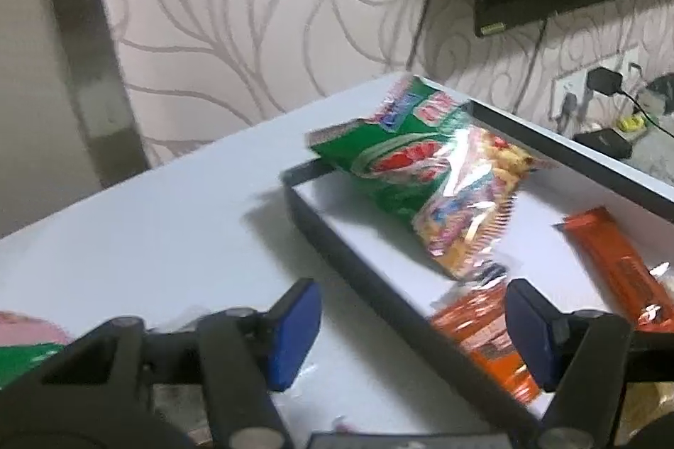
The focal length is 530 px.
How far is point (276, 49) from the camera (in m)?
0.60
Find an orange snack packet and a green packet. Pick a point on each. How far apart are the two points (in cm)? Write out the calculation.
Orange snack packet: pixel (595, 233), depth ≈ 32.1 cm
Green packet: pixel (433, 169), depth ≈ 31.8 cm
Offset in the image plane ≈ 11.2 cm
Depth offset = 32.1 − 31.8 = 0.3 cm
Total distance = √(offset in the image plane² + depth offset²) = √(11.2² + 0.3²) = 11.2 cm
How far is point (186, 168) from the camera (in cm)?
42.8
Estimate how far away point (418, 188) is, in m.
0.32
